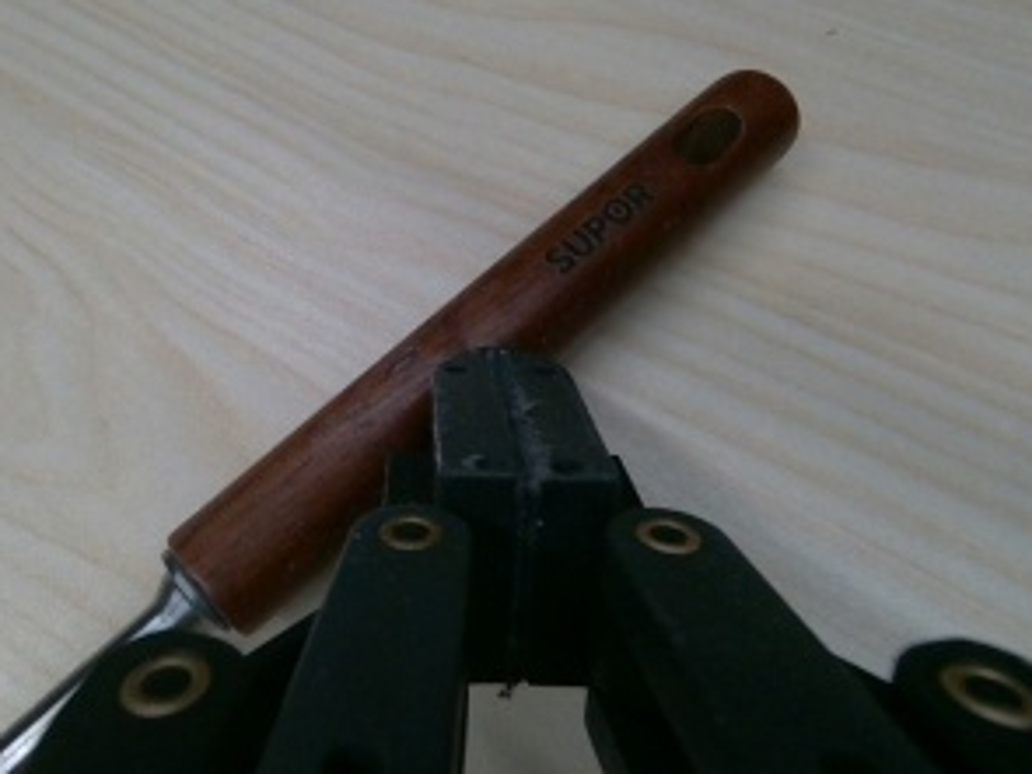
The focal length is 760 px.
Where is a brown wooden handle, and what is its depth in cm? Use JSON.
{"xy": [267, 530], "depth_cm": 9.2}
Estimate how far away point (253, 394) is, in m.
0.129
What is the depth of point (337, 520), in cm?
9.0
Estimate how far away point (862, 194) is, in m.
0.138
